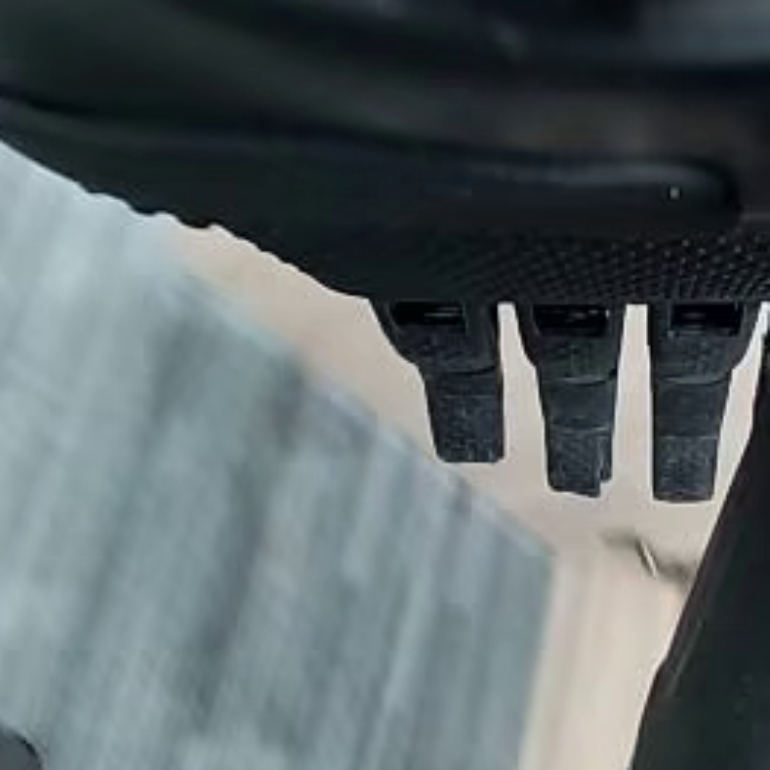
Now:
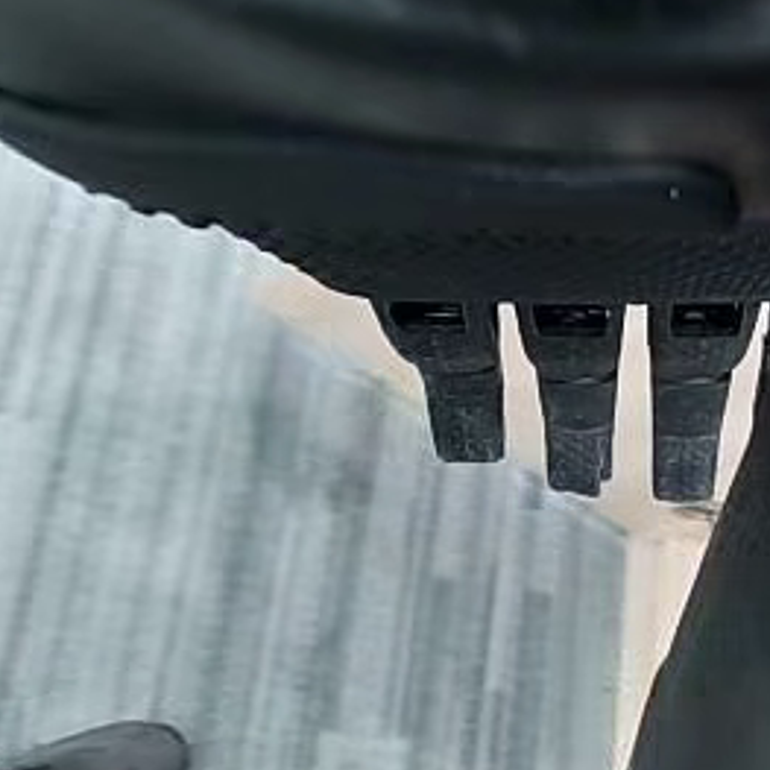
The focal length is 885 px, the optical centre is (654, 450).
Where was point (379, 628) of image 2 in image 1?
[270, 629]
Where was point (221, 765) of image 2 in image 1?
[70, 765]
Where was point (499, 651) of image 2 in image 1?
[401, 666]
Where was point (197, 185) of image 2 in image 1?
on the gripper
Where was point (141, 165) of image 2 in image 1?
on the gripper
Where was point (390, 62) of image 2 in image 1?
on the gripper
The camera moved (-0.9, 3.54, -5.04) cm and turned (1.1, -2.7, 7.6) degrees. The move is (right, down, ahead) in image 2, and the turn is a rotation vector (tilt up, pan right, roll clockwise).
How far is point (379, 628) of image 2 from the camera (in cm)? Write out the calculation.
Match in image 1: (270, 629)
Lens distortion: small
Without the rotation = (270, 629) rotated by (-1.1, 2.7, -7.6) degrees = (344, 689)
Shift in y = 689 − 628 = 61 px
Pixels from centre = 689 − 450 = 239 px
Depth = (focal length × move down − pixels from centre × move ahead) / shift = (885 × 3.54 − 239 × (-5.04)) / 61 = (3132.9 − (-1204.56)) / 61 = 4337.46 / 61 = 71.1 cm
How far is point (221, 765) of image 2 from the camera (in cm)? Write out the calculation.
Match in image 1: (70, 765)
Lens distortion: small
Without the rotation = (70, 765) rotated by (-1.1, 2.7, -7.6) degrees = (170, 846)
Shift in y = 846 − 765 = 81 px
Pixels from centre = 846 − 450 = 396 px
Depth = (focal length × move down − pixels from centre × move ahead) / shift = (885 × 3.54 − 396 × (-5.04)) / 81 = (3132.9 − (-1995.84)) / 81 = 5128.74 / 81 = 63.3 cm
